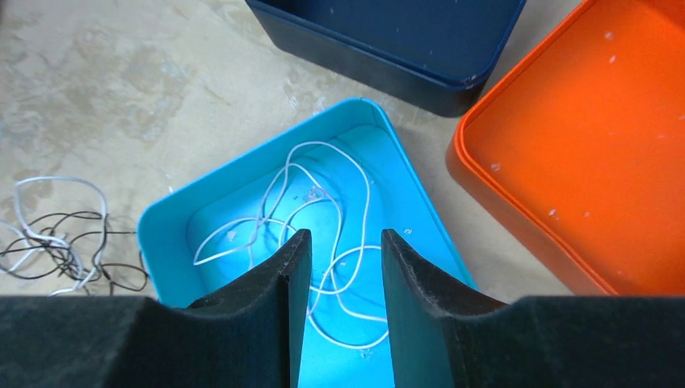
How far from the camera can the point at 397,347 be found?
3.91 inches

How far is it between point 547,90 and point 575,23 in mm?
54

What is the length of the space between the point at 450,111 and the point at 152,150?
252mm

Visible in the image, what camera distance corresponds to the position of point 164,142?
30.4cm

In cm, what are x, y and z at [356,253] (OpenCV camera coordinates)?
(0.6, 4.0, 26.2)

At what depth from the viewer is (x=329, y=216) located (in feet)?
0.884

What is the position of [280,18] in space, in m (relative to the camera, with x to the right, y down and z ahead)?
(-0.047, -0.124, 0.238)

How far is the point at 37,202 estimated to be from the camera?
319 millimetres

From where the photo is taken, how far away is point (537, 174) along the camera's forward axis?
24.8 centimetres

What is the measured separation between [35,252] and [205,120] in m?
0.198

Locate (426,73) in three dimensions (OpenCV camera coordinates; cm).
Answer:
(4.7, -7.7, 21.5)

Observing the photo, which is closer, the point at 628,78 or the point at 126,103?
the point at 628,78

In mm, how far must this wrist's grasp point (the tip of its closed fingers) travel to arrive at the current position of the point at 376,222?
115

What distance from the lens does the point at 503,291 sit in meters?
0.245

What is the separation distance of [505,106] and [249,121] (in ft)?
0.661

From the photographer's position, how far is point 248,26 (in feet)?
0.995

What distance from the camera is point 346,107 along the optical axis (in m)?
0.225

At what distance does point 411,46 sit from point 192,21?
0.198 m

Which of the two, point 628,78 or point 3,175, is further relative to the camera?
point 3,175

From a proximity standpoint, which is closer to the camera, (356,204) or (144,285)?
(356,204)

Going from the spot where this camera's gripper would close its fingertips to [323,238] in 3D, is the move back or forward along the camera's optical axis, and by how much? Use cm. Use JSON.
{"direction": "forward", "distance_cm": 11.8}

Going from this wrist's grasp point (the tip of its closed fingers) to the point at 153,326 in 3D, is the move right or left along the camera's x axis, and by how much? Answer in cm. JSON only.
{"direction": "left", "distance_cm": 1.9}

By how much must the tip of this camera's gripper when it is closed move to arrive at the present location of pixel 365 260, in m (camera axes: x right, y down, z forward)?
(0.014, 0.030, 0.111)

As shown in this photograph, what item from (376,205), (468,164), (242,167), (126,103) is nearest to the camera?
(468,164)

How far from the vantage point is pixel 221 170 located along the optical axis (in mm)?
232

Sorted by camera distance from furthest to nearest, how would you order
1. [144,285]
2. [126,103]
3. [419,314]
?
[126,103] → [144,285] → [419,314]

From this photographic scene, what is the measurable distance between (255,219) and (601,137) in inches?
10.25
